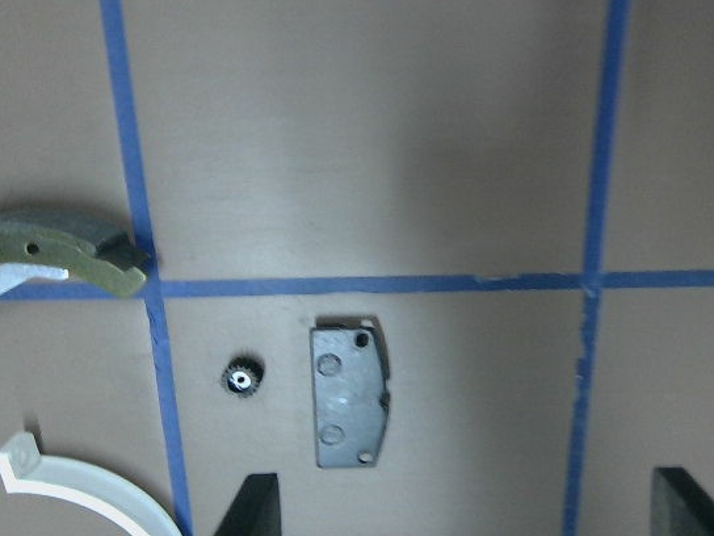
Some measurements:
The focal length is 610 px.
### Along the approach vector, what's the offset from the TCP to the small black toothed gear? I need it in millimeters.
178 mm

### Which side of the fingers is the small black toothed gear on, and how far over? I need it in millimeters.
left: 108 mm

